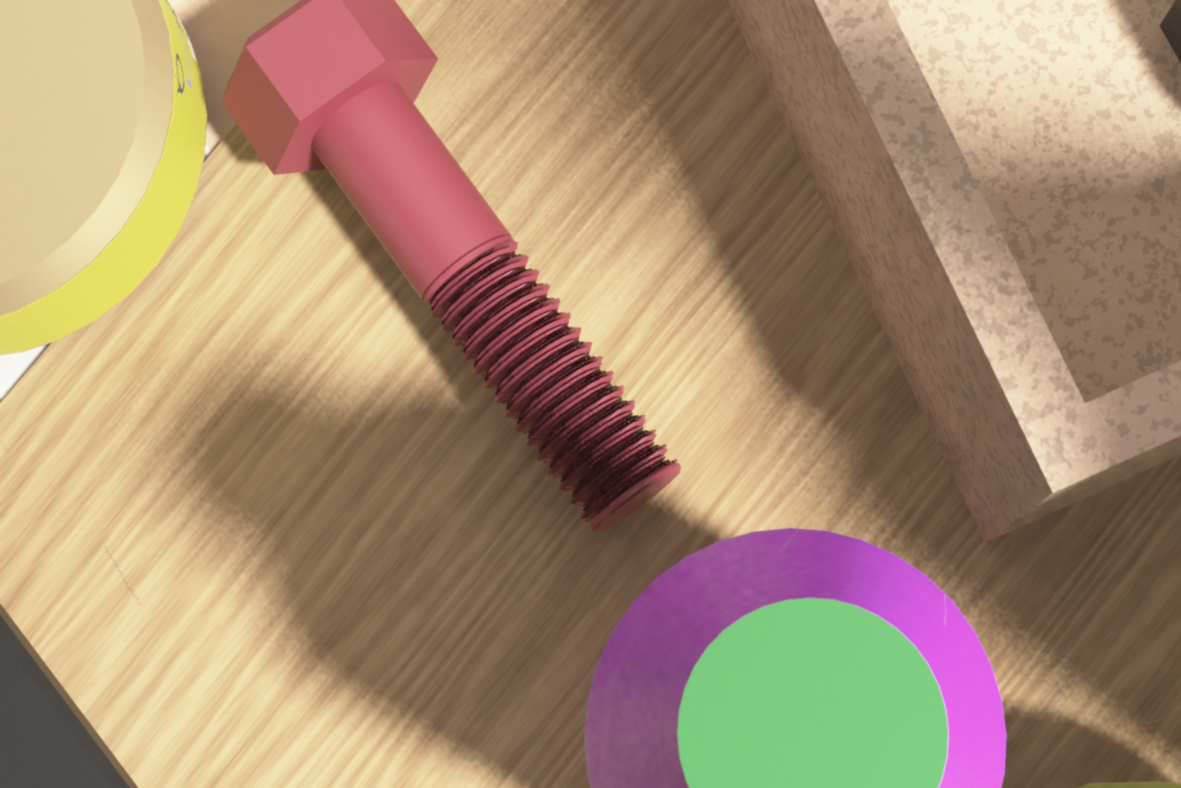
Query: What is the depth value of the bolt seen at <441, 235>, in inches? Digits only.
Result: 15.0
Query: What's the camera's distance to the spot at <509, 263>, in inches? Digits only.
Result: 15.1
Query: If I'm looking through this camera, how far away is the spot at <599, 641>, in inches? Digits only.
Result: 15.5
